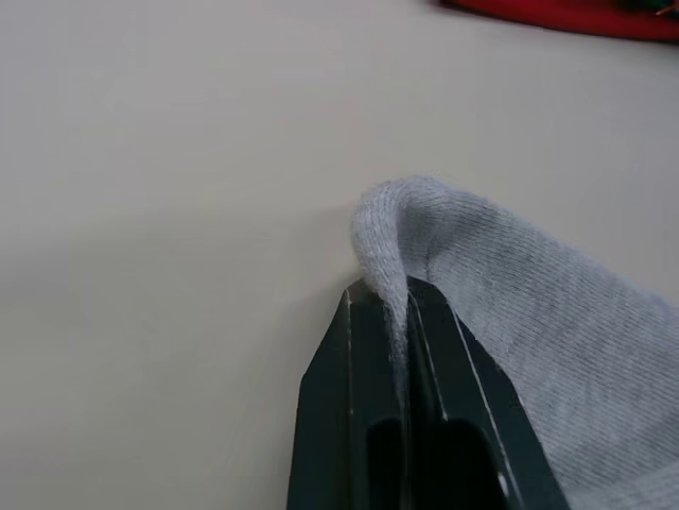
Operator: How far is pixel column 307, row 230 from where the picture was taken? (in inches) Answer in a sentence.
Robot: The z-distance from the camera to pixel column 307, row 230 is 4.2 inches.
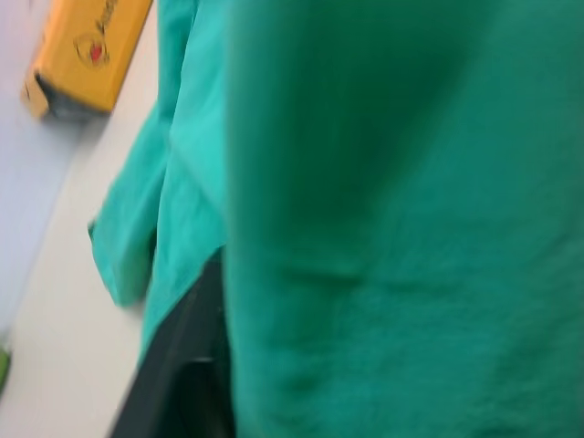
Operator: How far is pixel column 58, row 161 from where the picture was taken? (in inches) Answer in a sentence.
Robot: The z-distance from the camera to pixel column 58, row 161 is 20.6 inches.
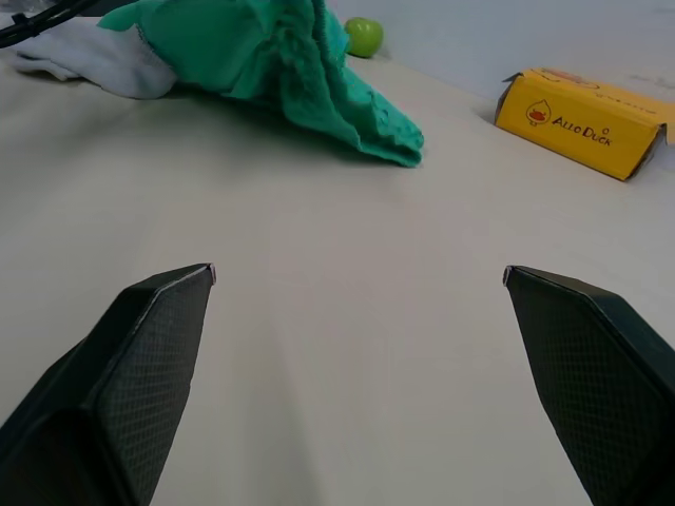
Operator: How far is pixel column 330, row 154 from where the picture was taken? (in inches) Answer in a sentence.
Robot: The z-distance from the camera to pixel column 330, row 154 is 15.8 inches.
